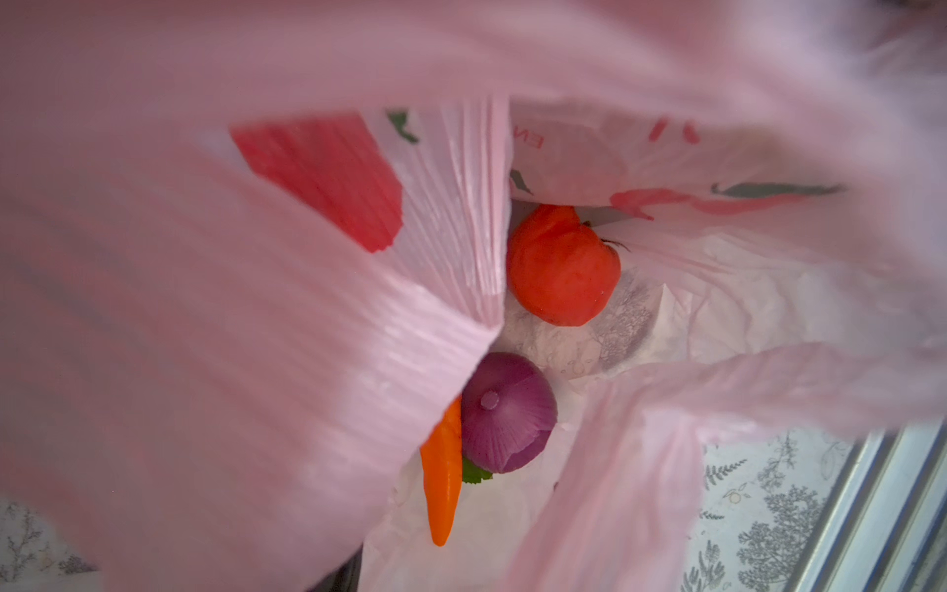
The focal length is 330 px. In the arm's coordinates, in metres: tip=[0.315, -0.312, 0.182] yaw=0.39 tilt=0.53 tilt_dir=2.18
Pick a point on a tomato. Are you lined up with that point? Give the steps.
Tomato: pixel (561, 267)
Spot straight below the gripper: (479, 405)
Error right in the image ≈ 0.051 m
Error up in the image ≈ 0.080 m
Image right, in the arm's axes = (cos(yaw), sin(yaw)) = (cos(0.39), sin(0.39)) = (0.925, 0.380)
Image up, in the arm's axes = (-sin(yaw), cos(yaw)) = (-0.380, 0.925)
Move = error right × image right + error up × image up = 0.051 × (0.925, 0.380) + 0.080 × (-0.380, 0.925) = (0.017, 0.093) m
Goal = tip + move = (0.315, -0.312) + (0.017, 0.093) = (0.332, -0.219) m
Distance to move = √(0.017² + 0.093²) = 0.095 m
Lined up (within 0.02 m)? 0.095 ≥ 0.02, so no
